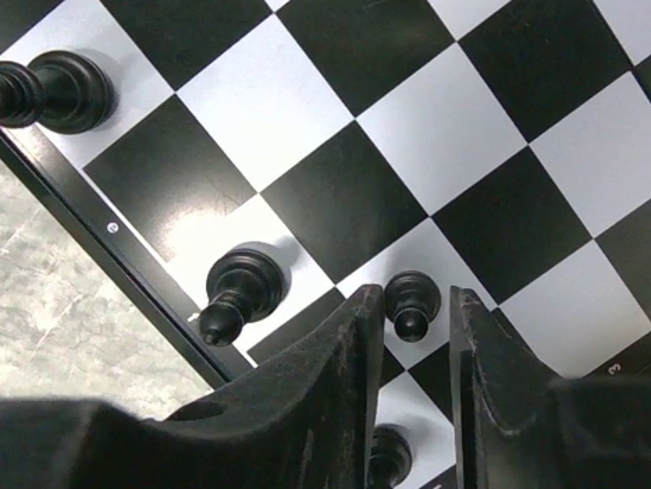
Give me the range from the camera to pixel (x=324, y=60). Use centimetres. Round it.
around 15 centimetres
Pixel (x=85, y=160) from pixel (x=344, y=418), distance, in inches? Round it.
around 4 inches
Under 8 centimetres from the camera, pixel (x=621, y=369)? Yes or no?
no
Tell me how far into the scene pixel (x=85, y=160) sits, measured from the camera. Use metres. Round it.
around 0.16 metres
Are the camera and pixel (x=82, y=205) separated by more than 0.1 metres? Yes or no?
yes
